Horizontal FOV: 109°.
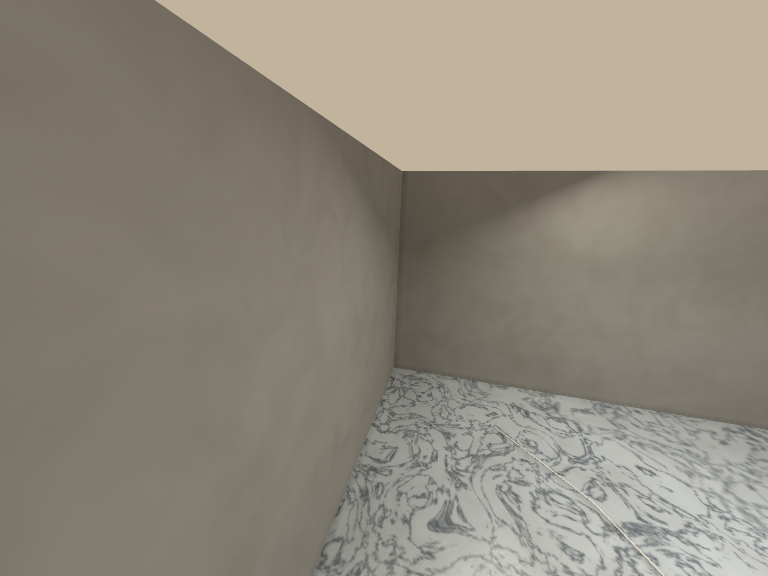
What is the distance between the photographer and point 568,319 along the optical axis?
126.23 inches

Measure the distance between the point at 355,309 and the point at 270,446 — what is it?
106.6 centimetres

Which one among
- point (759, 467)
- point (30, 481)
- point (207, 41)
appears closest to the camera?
point (30, 481)

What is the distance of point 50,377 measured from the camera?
478 millimetres

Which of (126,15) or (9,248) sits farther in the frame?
(126,15)

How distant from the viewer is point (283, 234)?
109.3cm

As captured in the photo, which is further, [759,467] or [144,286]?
[759,467]

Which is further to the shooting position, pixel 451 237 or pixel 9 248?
pixel 451 237

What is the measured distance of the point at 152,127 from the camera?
597mm

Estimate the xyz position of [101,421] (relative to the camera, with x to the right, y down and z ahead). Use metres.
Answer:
(-0.578, 0.273, 0.558)

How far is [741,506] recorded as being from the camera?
2.204 m

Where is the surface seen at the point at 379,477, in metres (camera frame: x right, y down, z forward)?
(-0.039, 1.638, 2.355)

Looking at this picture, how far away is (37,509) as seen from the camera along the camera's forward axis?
0.479 metres

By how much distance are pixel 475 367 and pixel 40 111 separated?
392.2cm

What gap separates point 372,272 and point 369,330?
53.3 centimetres

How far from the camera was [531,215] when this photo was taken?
9.871ft

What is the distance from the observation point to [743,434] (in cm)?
293.3

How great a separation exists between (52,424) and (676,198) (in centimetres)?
422.7

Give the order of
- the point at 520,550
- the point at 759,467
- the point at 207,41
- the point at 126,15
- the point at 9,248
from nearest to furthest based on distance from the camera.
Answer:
the point at 9,248 → the point at 126,15 → the point at 207,41 → the point at 520,550 → the point at 759,467

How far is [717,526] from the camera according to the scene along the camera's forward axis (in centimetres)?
205.7

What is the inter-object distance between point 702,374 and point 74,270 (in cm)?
490.5

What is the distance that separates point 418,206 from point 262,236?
258.2 cm

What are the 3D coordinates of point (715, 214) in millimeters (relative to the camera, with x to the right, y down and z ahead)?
(3189, -707, 2621)
